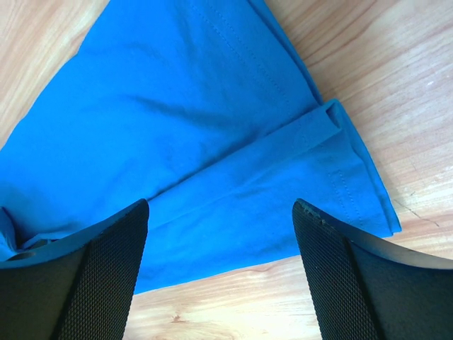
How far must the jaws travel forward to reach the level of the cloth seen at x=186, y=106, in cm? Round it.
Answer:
6 cm
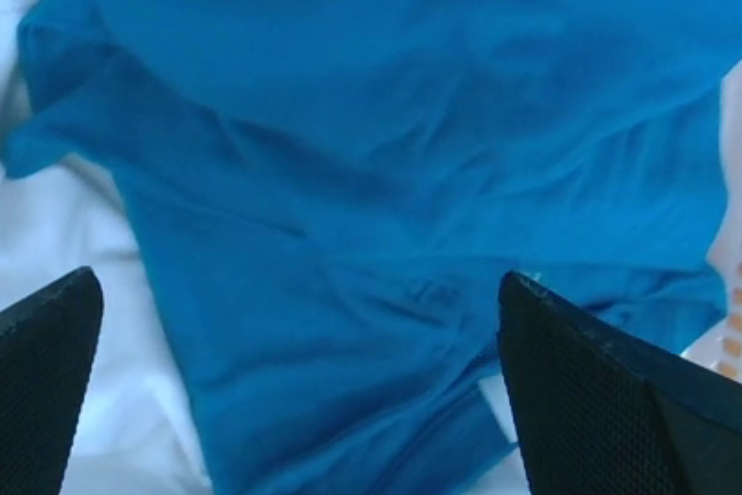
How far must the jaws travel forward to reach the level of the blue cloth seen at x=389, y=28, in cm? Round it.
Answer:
6 cm
